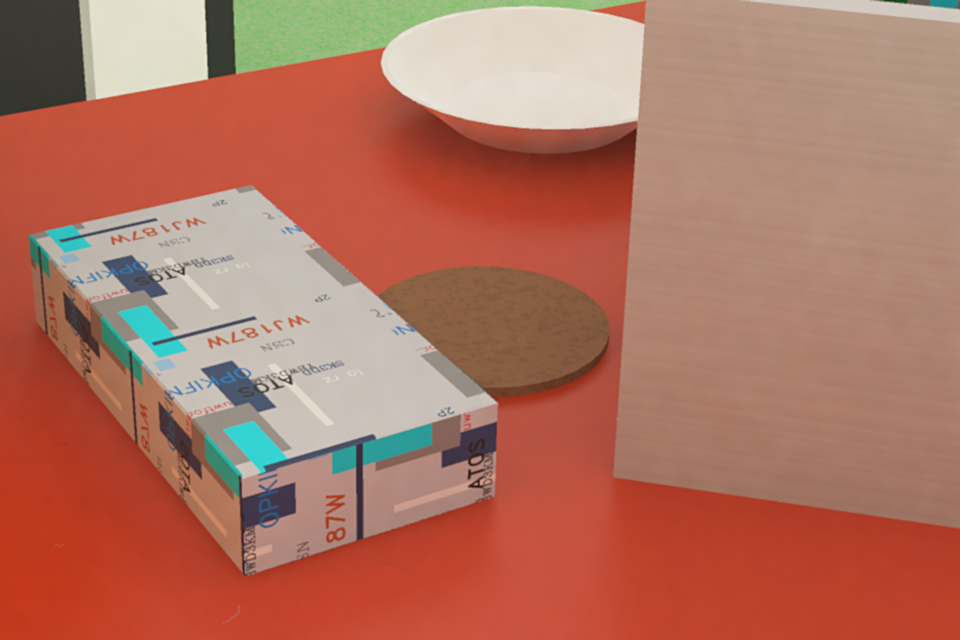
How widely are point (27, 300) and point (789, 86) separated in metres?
0.321

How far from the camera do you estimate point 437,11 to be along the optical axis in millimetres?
3380

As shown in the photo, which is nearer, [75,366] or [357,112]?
[75,366]

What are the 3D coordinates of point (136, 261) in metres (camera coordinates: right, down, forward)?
(-0.122, -0.021, 0.720)

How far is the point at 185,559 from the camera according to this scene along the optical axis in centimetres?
62.9

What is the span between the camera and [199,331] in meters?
0.678

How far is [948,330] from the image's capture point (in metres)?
0.622

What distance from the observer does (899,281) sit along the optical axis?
618 mm

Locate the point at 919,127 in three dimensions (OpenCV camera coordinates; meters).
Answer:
(0.128, -0.056, 0.593)

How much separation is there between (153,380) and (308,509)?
0.072 m

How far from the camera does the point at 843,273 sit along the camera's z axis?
2.036ft

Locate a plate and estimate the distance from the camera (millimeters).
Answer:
(524, 76), 965 millimeters

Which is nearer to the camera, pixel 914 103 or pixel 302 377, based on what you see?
pixel 914 103

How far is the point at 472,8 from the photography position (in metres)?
3.396

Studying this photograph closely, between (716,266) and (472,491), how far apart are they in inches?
4.24

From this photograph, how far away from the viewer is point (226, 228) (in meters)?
0.744

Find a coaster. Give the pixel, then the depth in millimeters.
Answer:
(505, 326), 754 millimeters

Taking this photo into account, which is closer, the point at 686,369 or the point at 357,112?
the point at 686,369

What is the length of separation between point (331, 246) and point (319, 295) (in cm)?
11.5
